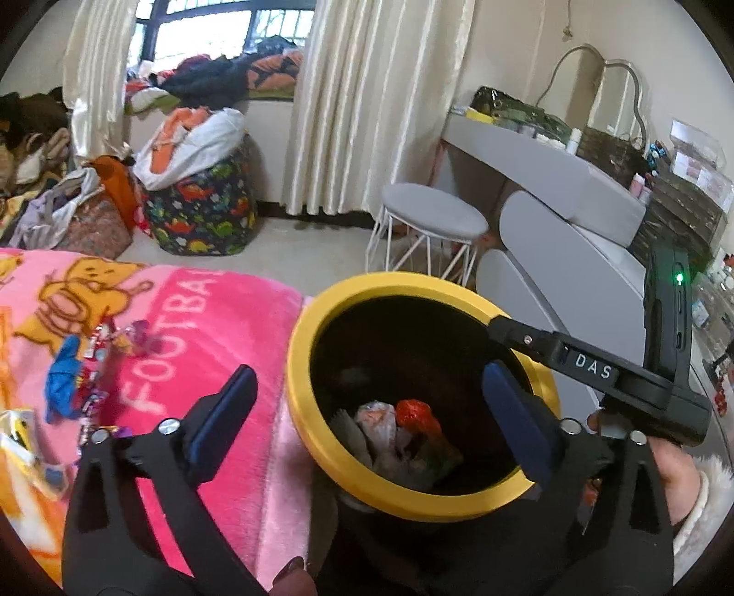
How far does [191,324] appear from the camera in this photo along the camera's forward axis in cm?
24.3

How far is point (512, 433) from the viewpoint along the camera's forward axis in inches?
3.17

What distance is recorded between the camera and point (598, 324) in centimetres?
39.3

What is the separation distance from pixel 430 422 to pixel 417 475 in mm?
79

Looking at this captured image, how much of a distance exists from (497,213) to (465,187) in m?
0.224

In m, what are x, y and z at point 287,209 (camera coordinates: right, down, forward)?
(-0.364, -0.377, 1.222)

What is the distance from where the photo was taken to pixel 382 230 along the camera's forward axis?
3.177 ft

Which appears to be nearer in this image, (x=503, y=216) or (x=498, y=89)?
(x=503, y=216)

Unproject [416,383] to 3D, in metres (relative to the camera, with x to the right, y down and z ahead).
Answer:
(0.073, 0.135, 0.395)

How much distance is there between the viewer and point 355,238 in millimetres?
1431

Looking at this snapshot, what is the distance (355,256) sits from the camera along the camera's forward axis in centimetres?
131.4

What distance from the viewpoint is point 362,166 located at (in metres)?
1.233

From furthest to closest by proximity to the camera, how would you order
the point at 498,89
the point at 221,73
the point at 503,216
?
the point at 498,89, the point at 221,73, the point at 503,216

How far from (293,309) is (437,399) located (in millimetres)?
247

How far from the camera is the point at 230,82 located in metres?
0.910

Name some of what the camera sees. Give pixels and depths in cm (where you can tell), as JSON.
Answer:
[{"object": "wrappers", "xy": [86, 367]}, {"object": "yellow bin", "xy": [320, 459], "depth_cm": 15.7}]

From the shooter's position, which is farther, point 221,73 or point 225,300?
point 221,73

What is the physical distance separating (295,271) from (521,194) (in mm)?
891
